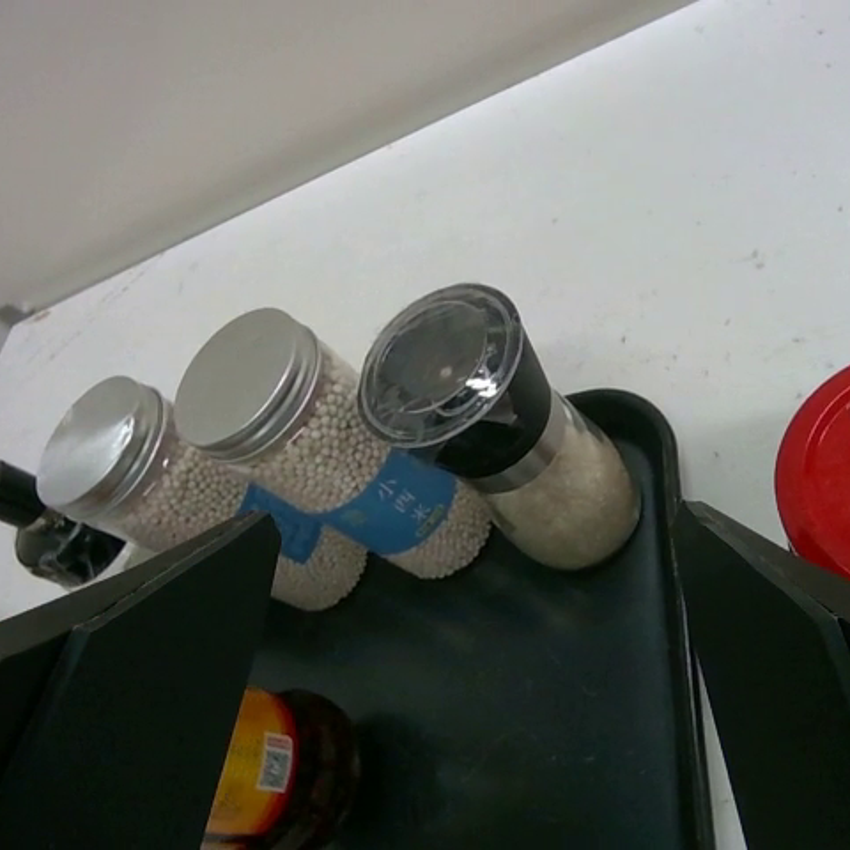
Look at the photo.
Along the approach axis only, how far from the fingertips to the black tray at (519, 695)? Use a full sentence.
To be level with the black tray, the gripper must still advance 0.024 m.
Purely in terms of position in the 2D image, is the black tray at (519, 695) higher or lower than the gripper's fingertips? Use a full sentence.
In the 2D image, the black tray at (519, 695) appears lower than the gripper's fingertips.
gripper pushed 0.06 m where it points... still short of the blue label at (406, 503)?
yes
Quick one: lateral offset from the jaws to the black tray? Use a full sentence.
The lateral shift required before the jaws line up with the black tray is 0.015 m to the right.
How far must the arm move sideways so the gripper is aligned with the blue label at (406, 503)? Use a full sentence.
Measured sideways from the fingers, the position of the blue label at (406, 503) is 0.032 m to the left.
